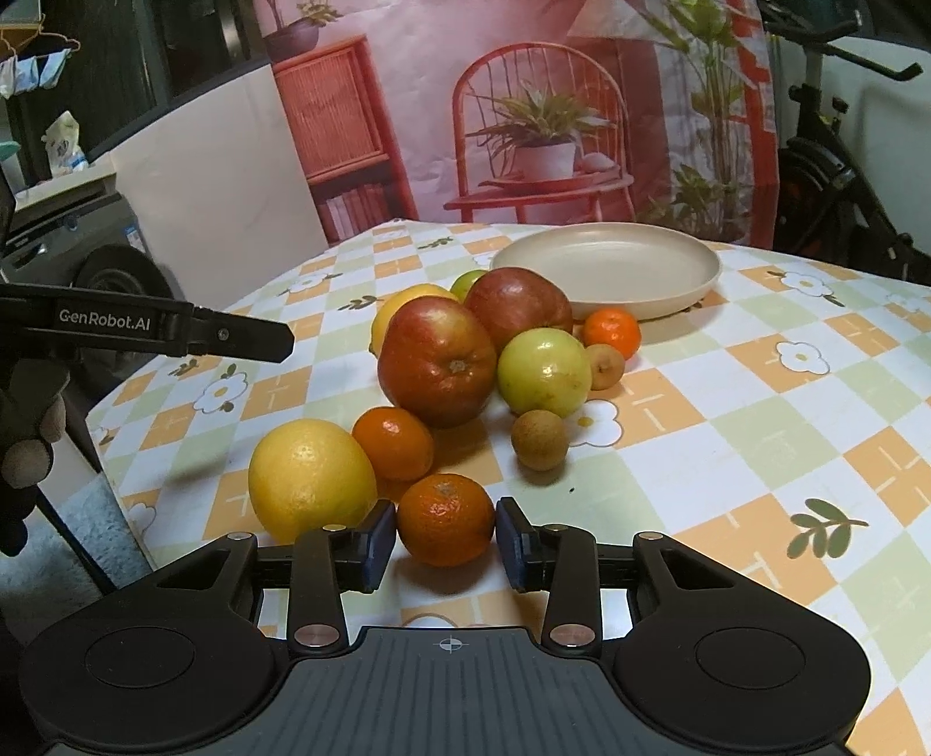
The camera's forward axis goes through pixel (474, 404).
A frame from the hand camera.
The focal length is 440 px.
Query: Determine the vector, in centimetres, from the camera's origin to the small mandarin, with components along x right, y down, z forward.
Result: (0.0, 3.4, 12.9)
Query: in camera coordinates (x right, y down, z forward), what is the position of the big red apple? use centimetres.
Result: (-0.3, -2.0, 19.6)
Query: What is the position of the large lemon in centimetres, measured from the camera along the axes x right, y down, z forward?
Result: (-5.0, 2.8, 15.5)
